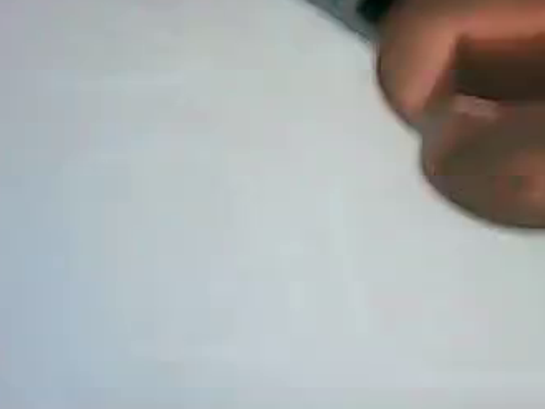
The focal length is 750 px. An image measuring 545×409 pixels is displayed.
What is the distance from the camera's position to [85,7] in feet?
0.982

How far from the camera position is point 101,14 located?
0.982ft

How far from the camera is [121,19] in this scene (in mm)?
299

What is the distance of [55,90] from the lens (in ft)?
0.973

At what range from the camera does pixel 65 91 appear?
0.975 feet

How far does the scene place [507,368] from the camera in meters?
0.289
